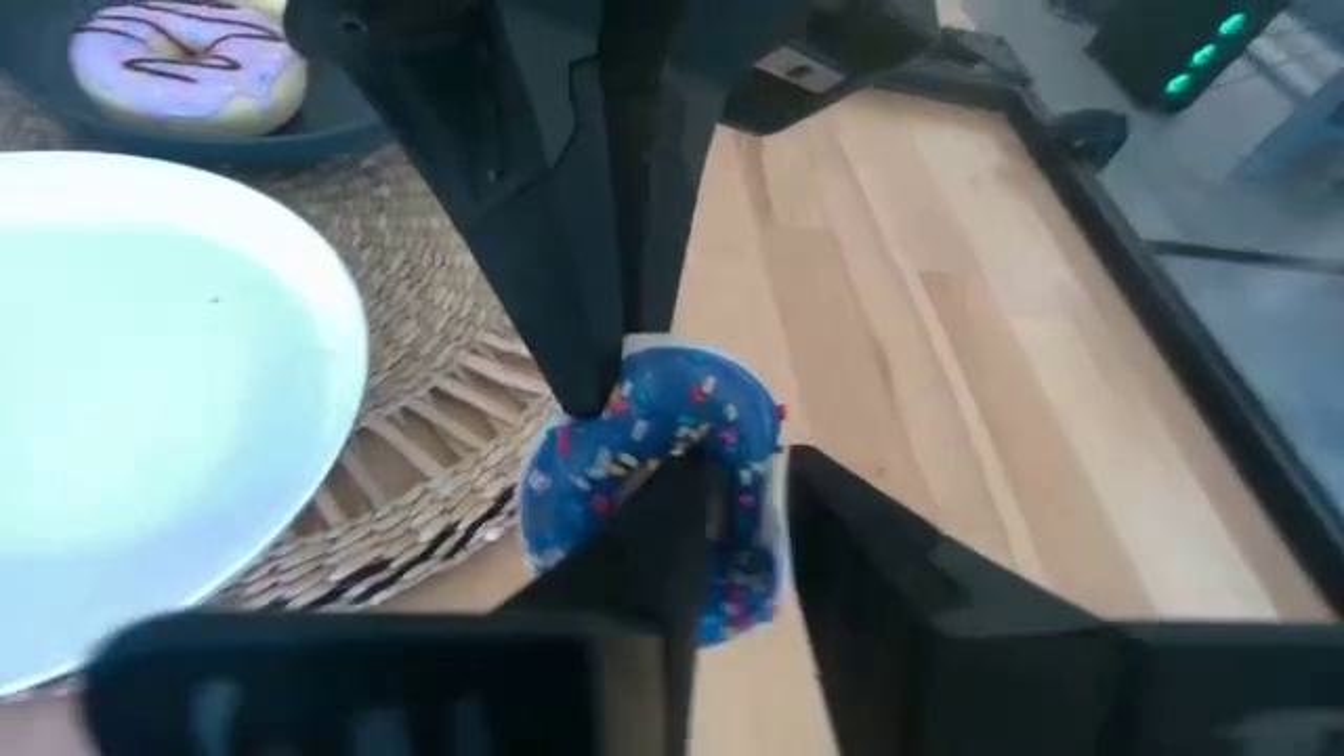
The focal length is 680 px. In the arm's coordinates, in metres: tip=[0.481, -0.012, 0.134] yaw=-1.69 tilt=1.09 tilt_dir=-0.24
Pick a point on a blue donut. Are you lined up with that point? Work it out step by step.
Blue donut: at (624, 435)
Where the gripper would land if lowered vertically: (736, 491)
Gap right in the image ~ -0.019 m
Gap up in the image ~ 0.005 m
Image right, in the arm's axes = (cos(yaw), sin(yaw)) = (cos(-1.69), sin(-1.69)) = (-0.119, -0.993)
Image up, in the arm's axes = (-sin(yaw), cos(yaw)) = (0.993, -0.119)
Move = gap right * image right + gap up * image up = -0.019 * (-0.119, -0.993) + 0.005 * (0.993, -0.119) = (0.007, 0.018) m
Goal = tip + move = (0.481, -0.012) + (0.007, 0.018) = (0.488, 0.006) m
Distance to move = sqrt(0.007**2 + 0.018**2) = 0.019 m
Lined up (within 0.02 m)? 0.019 < 0.02, so yes
